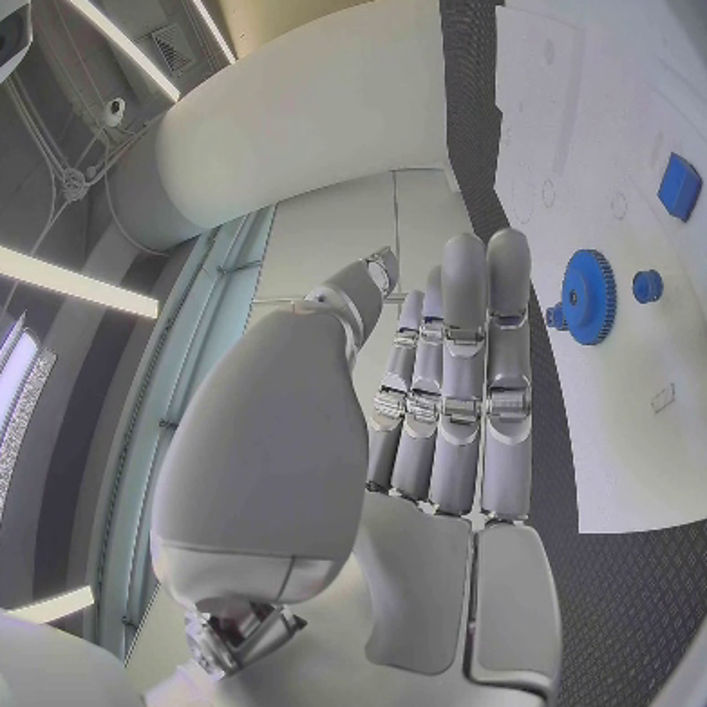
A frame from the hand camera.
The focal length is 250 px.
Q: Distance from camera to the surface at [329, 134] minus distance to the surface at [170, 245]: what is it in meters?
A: -0.51 metres
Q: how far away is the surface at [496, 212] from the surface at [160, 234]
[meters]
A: 2.09 metres
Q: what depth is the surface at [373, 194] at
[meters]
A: 1.33 metres
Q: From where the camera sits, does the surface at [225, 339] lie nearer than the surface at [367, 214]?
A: no
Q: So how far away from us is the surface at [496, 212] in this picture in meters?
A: 0.34 metres
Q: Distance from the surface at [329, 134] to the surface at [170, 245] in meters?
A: 1.44 metres
